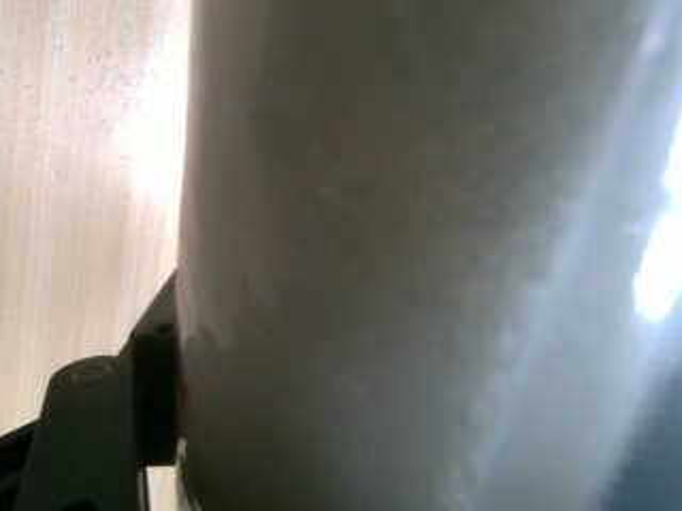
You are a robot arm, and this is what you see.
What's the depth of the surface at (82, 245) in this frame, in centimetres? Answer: About 18.5 cm
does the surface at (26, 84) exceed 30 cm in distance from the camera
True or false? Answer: False
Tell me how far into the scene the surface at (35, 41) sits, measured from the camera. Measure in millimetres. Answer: About 144 mm
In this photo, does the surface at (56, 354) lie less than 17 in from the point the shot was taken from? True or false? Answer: True
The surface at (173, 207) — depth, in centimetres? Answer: About 25.1 cm
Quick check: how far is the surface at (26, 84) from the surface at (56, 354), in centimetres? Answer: About 10.8 cm
